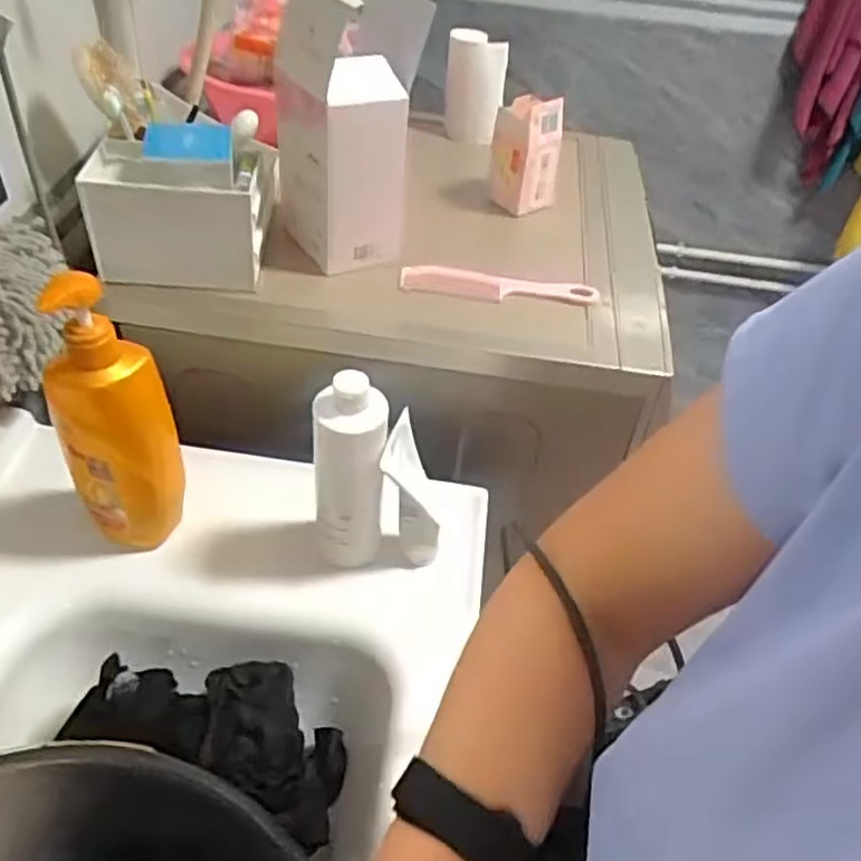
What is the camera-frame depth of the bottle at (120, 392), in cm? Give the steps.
Edge pixels: (61, 271), (158, 547)
Physical size parallel to the image plane ≈ 23.2 cm
Size in the image = √((158 - 61)² + (547 - 271)²) = 293 px
Focal length ≈ 750 px
Distance = focal length × physical size / size in the image = 750 × 23.2 / 293 = 59.4 cm
